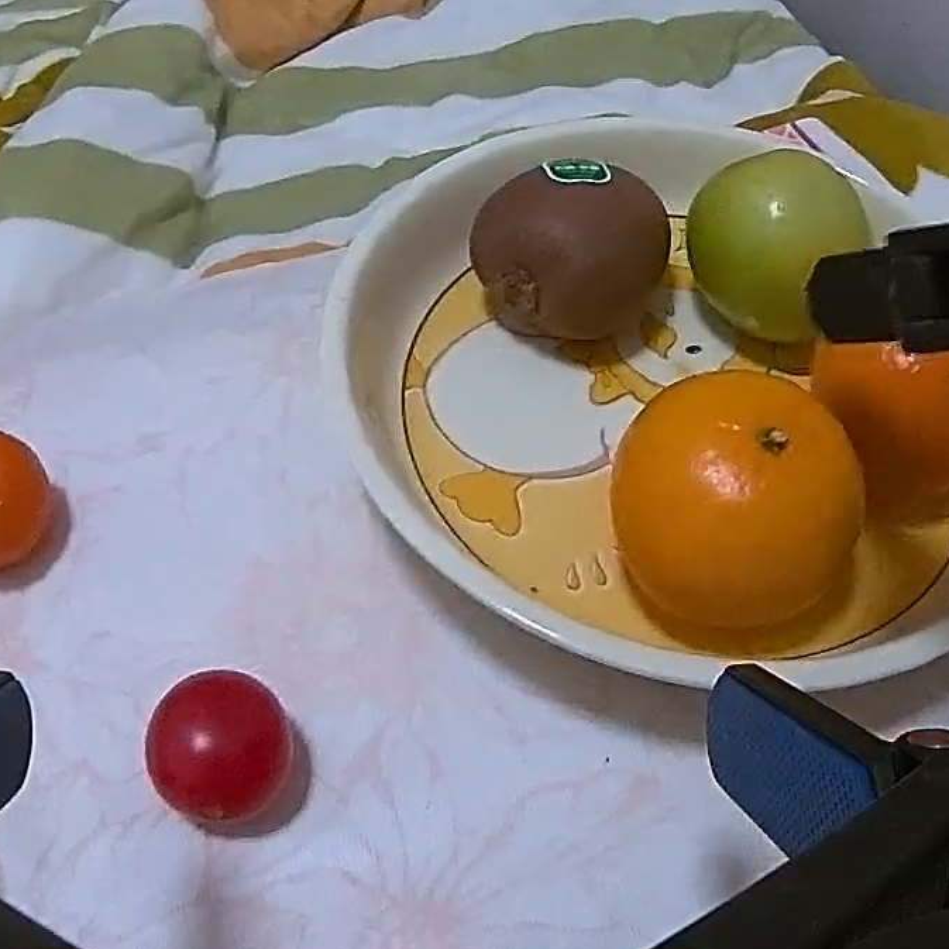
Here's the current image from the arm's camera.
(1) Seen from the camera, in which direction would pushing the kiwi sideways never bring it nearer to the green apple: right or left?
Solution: left
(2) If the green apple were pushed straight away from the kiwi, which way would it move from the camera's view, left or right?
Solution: right
